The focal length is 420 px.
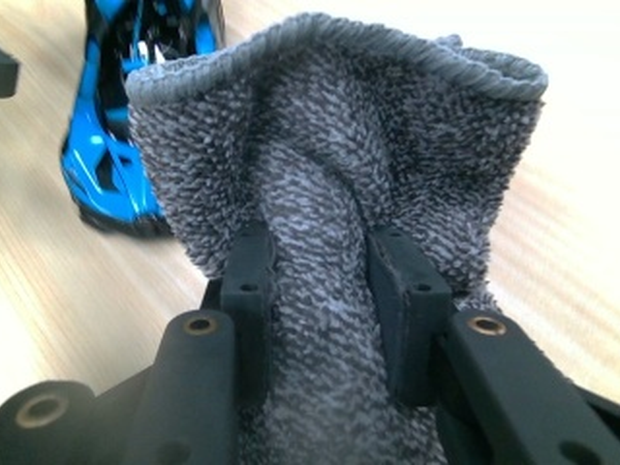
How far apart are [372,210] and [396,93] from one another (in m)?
0.023

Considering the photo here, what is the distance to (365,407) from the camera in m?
0.074

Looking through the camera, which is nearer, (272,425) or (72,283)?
(272,425)

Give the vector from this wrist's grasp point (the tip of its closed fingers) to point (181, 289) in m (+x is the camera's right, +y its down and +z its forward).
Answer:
(-0.050, 0.016, 0.046)

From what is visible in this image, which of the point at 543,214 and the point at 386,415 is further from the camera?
the point at 543,214

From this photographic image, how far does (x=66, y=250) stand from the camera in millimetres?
168

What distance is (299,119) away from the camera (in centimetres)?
8.1

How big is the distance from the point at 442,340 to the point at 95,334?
0.132 metres

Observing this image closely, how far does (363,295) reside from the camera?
8.1cm

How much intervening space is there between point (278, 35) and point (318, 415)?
6.6 cm

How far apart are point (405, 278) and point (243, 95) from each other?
0.042 metres

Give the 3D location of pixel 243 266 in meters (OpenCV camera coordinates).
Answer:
(-0.011, 0.006, 0.071)

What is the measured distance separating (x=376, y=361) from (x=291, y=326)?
16mm

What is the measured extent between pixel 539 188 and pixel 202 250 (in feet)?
0.480

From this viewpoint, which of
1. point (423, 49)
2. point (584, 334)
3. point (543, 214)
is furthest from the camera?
point (543, 214)

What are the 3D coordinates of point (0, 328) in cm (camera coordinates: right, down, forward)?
(-11.9, 3.7, 15.3)

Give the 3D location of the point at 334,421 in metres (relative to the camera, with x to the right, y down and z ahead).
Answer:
(0.004, 0.033, 0.074)

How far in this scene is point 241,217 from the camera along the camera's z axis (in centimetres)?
8.4

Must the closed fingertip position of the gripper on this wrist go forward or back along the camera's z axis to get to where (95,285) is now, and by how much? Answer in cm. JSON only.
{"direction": "forward", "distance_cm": 4.7}

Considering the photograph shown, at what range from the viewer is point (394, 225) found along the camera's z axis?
0.299 ft

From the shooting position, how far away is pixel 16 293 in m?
0.159

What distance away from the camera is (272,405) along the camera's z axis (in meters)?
0.076

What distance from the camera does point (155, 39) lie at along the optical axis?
18.5 centimetres

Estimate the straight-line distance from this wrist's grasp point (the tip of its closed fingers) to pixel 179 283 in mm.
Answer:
71

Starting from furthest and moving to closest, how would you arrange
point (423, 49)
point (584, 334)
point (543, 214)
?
point (543, 214)
point (584, 334)
point (423, 49)

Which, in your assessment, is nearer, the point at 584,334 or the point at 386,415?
the point at 386,415

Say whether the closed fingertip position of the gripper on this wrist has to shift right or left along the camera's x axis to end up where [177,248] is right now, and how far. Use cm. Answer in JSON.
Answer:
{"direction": "left", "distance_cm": 5.4}
